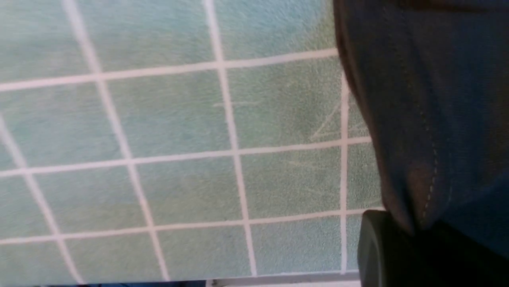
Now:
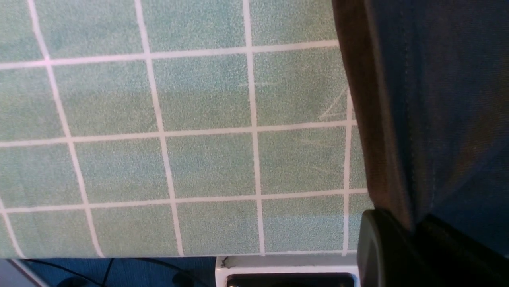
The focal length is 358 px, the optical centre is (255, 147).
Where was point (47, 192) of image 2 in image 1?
[13, 224]
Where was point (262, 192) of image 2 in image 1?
[250, 217]
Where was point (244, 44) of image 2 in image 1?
[214, 59]
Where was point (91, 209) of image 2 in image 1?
[64, 240]
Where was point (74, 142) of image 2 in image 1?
[33, 174]
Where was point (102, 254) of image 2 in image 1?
[83, 281]
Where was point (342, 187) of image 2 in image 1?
[338, 208]
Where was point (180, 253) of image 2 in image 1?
[166, 278]
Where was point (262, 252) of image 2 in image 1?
[254, 275]
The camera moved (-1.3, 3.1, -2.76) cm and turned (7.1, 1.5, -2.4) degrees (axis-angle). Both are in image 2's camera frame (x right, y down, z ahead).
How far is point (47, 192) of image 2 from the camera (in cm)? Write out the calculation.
In image 1: (13, 224)
Lens distortion: small
Corrected for the turn = (13, 224) rotated by (-7.1, -1.5, 2.4) degrees = (-14, 263)
Parallax in y = 263 - 192 = 71 px
Pixels from centre = 263 - 147 = 116 px
Depth = (focal length * move down - pixels from centre * move ahead) / parallax = (358 * 3.1 - 116 * (-2.76)) / 71 = (1109.8 - (-320.16)) / 71 = 1429.96 / 71 = 20.1 cm
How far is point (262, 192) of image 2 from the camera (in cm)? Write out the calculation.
In image 1: (250, 217)
Lens distortion: small
Corrected for the turn = (250, 217) rotated by (-7.1, -1.5, 2.4) degrees = (236, 264)
Parallax in y = 264 - 192 = 72 px
Pixels from centre = 264 - 147 = 117 px
Depth = (focal length * move down - pixels from centre * move ahead) / parallax = (358 * 3.1 - 117 * (-2.76)) / 72 = (1109.8 - (-322.92)) / 72 = 1432.72 / 72 = 19.9 cm
